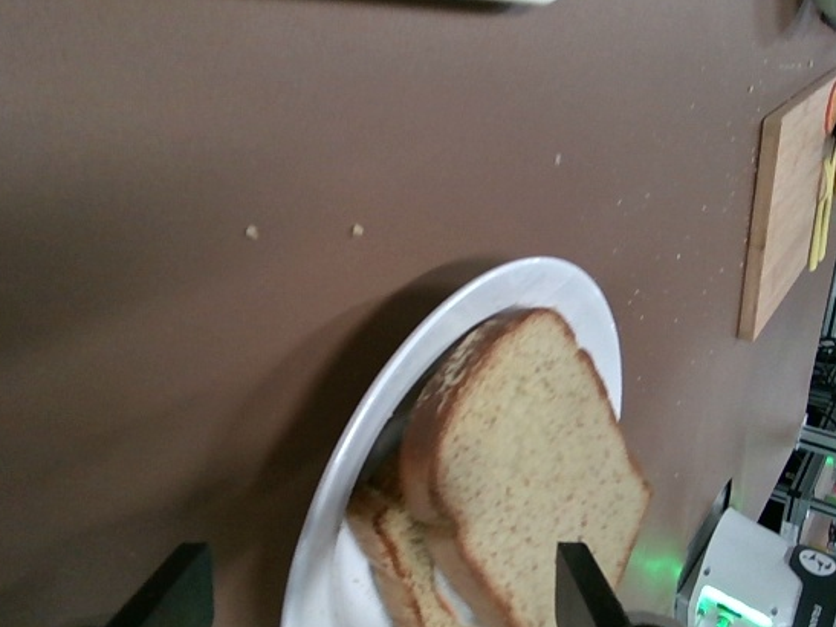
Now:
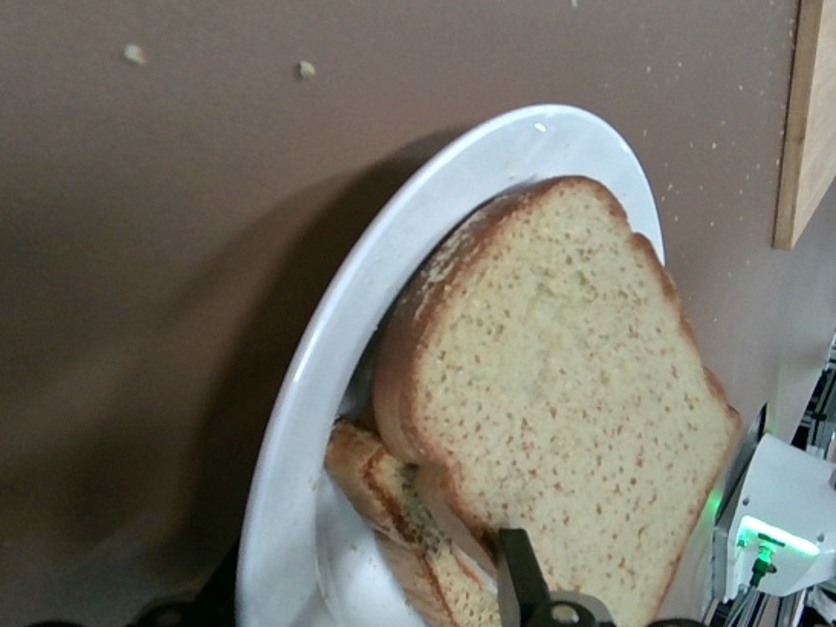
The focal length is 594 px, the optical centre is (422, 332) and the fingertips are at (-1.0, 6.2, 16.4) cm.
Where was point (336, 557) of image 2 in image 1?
[343, 586]
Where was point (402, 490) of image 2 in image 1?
[400, 536]
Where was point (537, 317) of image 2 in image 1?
[515, 411]
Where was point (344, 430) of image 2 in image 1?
[360, 488]
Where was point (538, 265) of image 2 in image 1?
[518, 373]
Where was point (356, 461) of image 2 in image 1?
[369, 512]
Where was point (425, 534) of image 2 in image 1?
[414, 572]
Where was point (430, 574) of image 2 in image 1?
[415, 605]
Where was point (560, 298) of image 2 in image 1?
[530, 397]
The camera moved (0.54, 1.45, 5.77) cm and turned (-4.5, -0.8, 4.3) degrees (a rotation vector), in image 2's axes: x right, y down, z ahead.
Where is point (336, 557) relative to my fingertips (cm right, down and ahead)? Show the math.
Match in image 1: (343, 586)
Lens distortion: small
Without the rotation = (343, 586) rotated by (4.5, 0.8, -4.3) degrees = (371, 537)
Shift in x = 371 - 336 = 35 px
Pixels from centre = 371 - 422 = -51 px
Depth = (focal length * move right - pixels from centre * move ahead) / shift = (594 * 0.54 - (-51) * 5.77) / 35 = (320.76 - (-294.27)) / 35 = 615.03 / 35 = 17.6 cm
Right of the camera = (x - centre x) * depth / focal length = (336 - 422) * 17.6 / 594 = -2.5 cm
Down from the camera = (y - centre y) * depth / focal length = (557 - 332) * 17.6 / 594 = 6.7 cm
Offset = (right, down, depth) - fingertips = (-2.5, 6.7, 17.6) - (-1.0, 6.2, 16.4) = (-1.5, 0.5, 1.2) cm
If I closed now, would that point be between the fingertips? maybe
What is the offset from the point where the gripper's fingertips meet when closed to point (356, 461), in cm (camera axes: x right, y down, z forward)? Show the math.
Match in image 1: (369, 512)
Lens distortion: small
Without the rotation = (369, 512) rotated by (4.5, 0.8, -4.3) degrees = (390, 465)
Shift in x = 390 - 356 = 34 px
Pixels from centre = 390 - 422 = -32 px
Depth = (focal length * move right - pixels from centre * move ahead) / shift = (594 * 0.54 - (-32) * 5.77) / 34 = (320.76 - (-184.64)) / 34 = 505.4 / 34 = 14.9 cm
Right of the camera = (x - centre x) * depth / focal length = (356 - 422) * 14.9 / 594 = -1.7 cm
Down from the camera = (y - centre y) * depth / focal length = (461 - 332) * 14.9 / 594 = 3.2 cm
Offset = (right, down, depth) - fingertips = (-1.7, 3.2, 14.9) - (-1.0, 6.2, 16.4) = (-0.7, -3.0, -1.5) cm
If I closed now, would that point be between the fingertips? no
